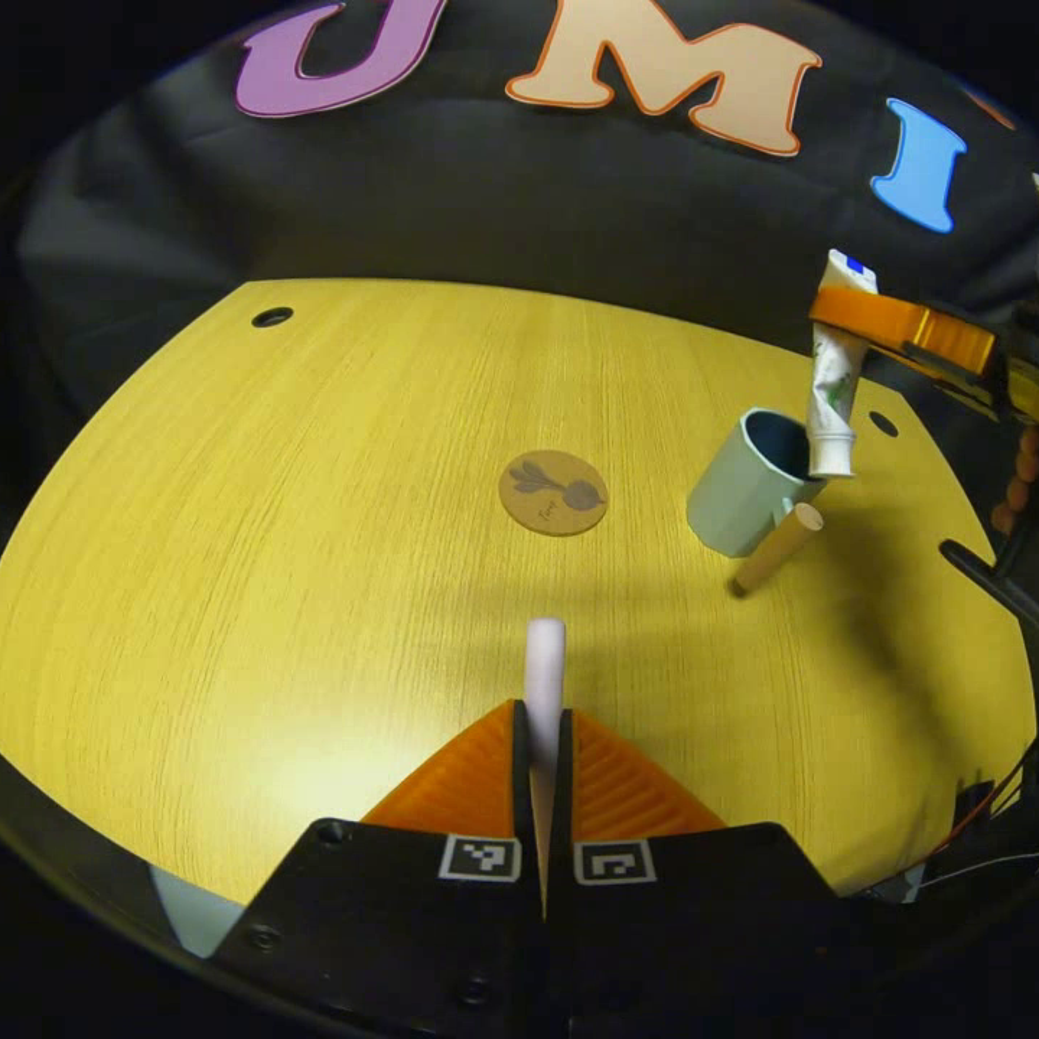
Prompt: closer one? the toothpaste / the cup
Response: the toothpaste

Prompt: In this picture, how far from the camera is the round coaster in millimeters?
Response: 367mm

Prompt: 210mm of clearance, enough for the round coaster? Yes or no?
Response: yes

